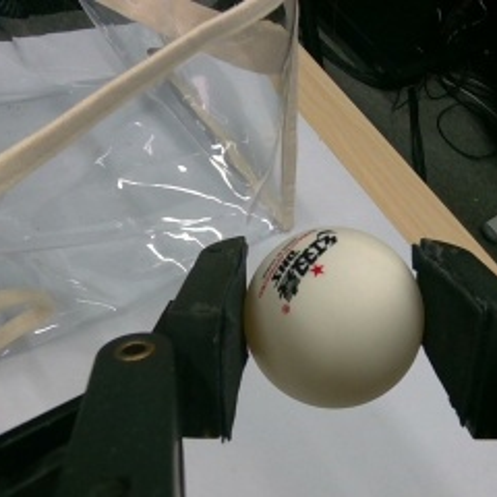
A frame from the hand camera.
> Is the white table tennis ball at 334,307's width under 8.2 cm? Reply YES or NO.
YES
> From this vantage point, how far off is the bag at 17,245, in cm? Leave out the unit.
30.5
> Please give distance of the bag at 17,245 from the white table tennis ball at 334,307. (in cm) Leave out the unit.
29.5
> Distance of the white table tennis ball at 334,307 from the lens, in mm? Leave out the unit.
85
